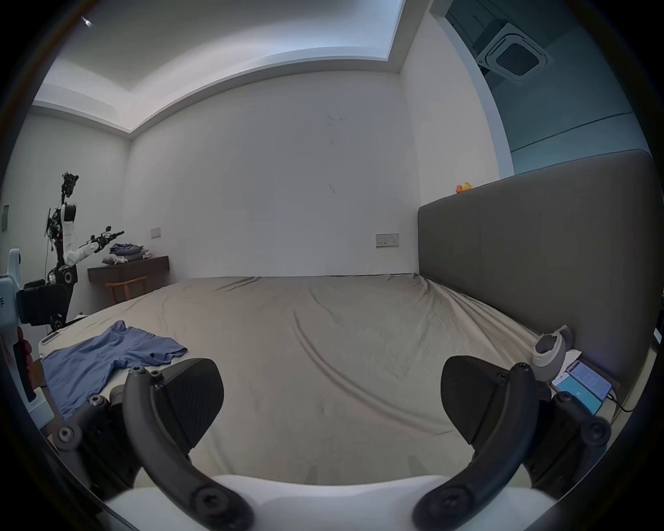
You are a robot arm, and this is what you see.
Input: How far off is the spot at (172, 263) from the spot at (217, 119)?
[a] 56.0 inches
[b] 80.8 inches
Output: a
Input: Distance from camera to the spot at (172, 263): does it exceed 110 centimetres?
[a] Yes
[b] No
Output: a
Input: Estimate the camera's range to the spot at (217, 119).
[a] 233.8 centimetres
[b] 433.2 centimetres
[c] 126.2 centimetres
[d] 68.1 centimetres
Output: c
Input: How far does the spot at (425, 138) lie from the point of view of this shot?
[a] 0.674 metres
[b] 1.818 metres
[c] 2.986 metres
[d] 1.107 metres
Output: d
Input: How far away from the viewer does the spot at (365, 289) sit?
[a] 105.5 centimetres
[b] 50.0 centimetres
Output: a
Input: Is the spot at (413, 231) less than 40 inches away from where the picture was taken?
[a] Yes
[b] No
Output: b
